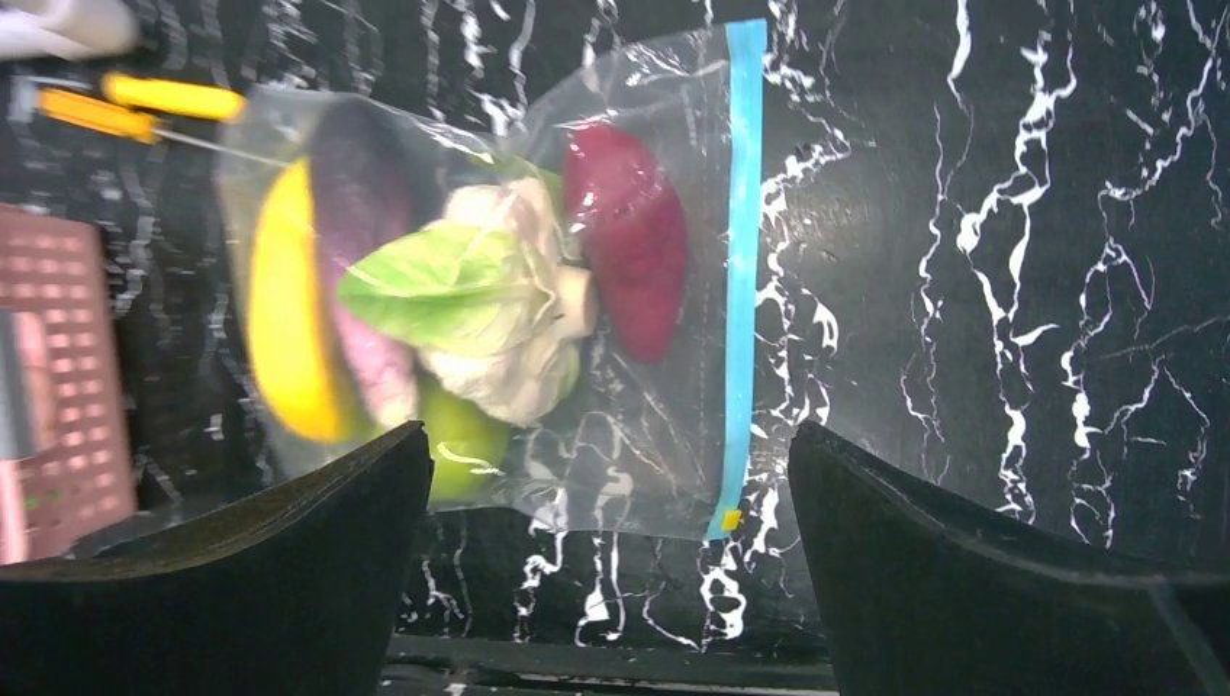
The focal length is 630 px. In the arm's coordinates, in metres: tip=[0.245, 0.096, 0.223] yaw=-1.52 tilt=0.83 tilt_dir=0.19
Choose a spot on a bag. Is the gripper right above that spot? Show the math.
Bag: pixel (498, 283)
Spot straight below the gripper: (665, 366)
Offset right in the picture ≈ -0.062 m
Offset up in the picture ≈ 0.043 m
Picture right, in the arm's axes = (cos(yaw), sin(yaw)) = (cos(-1.52), sin(-1.52)) = (0.051, -0.999)
Picture up, in the arm's axes = (-sin(yaw), cos(yaw)) = (0.999, 0.051)
Move = offset right * picture right + offset up * picture up = -0.062 * (0.051, -0.999) + 0.043 * (0.999, 0.051) = (0.040, 0.064) m
Target = tip + move = (0.245, 0.096) + (0.040, 0.064) = (0.285, 0.160) m
Distance to move = sqrt(0.040^2 + 0.064^2) = 0.075 m
Lined up (within 0.02 m)? 0.075 >= 0.02, so no
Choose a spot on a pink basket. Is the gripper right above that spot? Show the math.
Pink basket: pixel (65, 486)
Spot straight below the gripper: (665, 366)
Offset right in the picture ≈ -0.343 m
Offset up in the picture ≈ -0.067 m
Picture right, in the arm's axes = (cos(yaw), sin(yaw)) = (cos(-1.52), sin(-1.52)) = (0.051, -0.999)
Picture up, in the arm's axes = (-sin(yaw), cos(yaw)) = (0.999, 0.051)
Move = offset right * picture right + offset up * picture up = -0.343 * (0.051, -0.999) + (-0.067) * (0.999, 0.051) = (-0.084, 0.339) m
Target = tip + move = (0.245, 0.096) + (-0.084, 0.339) = (0.161, 0.435) m
Distance to move = sqrt((-0.084)^2 + 0.339^2) = 0.349 m
Lined up (within 0.02 m)? 0.349 >= 0.02, so no
